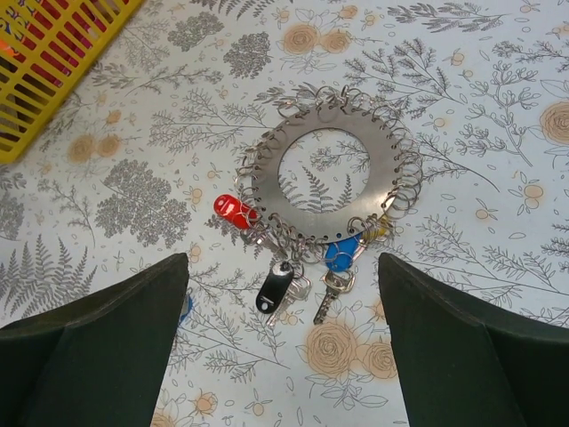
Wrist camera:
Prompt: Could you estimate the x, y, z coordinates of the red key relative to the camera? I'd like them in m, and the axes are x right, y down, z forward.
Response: (-0.048, -0.006, 0.333)

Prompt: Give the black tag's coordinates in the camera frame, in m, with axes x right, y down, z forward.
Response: (-0.005, 0.054, 0.305)

